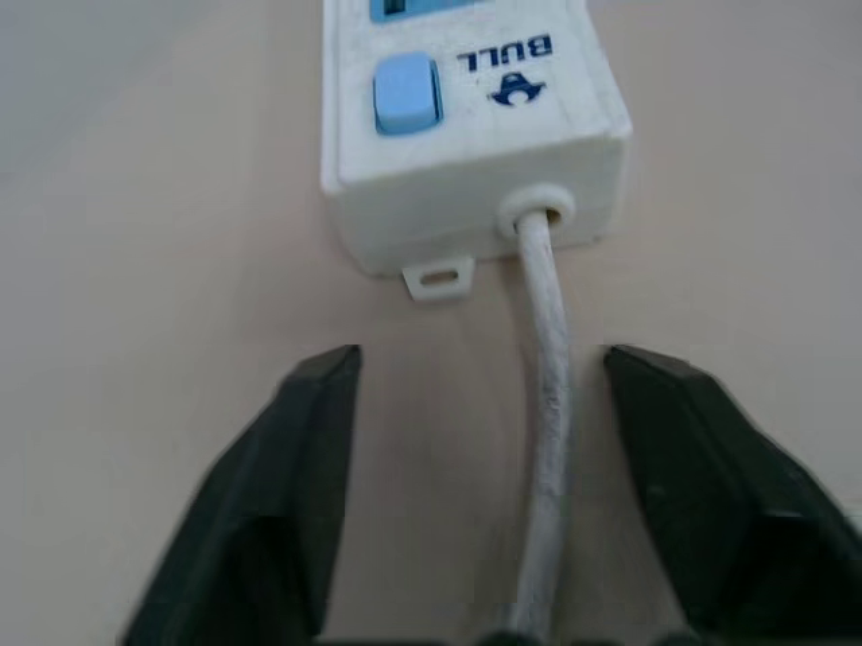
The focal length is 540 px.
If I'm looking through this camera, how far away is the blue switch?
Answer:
10.3 centimetres.
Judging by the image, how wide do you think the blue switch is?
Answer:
1.2 centimetres.
